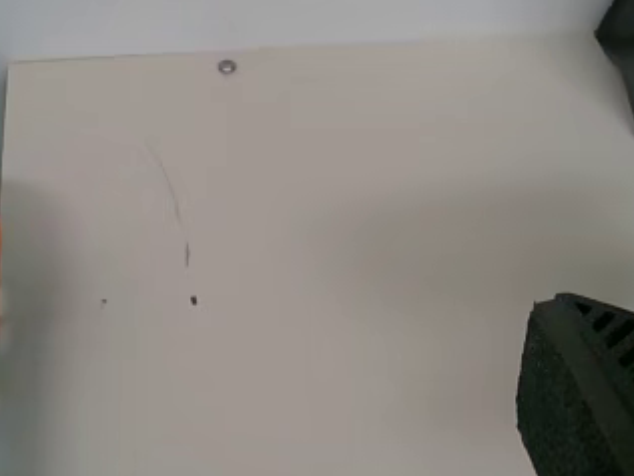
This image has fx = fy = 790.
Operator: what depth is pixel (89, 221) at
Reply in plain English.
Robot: The camera is separated from pixel (89, 221) by 0.532m.
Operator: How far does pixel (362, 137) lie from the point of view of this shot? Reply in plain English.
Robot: The range from the camera to pixel (362, 137) is 0.591m.
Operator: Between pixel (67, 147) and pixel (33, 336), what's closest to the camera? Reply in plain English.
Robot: Between pixel (67, 147) and pixel (33, 336), the lens is nearest to pixel (33, 336).
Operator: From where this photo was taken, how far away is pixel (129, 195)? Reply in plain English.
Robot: The scene depth at pixel (129, 195) is 0.546m.
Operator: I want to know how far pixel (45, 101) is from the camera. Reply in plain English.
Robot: The estimated depth of pixel (45, 101) from the camera is 0.583m.
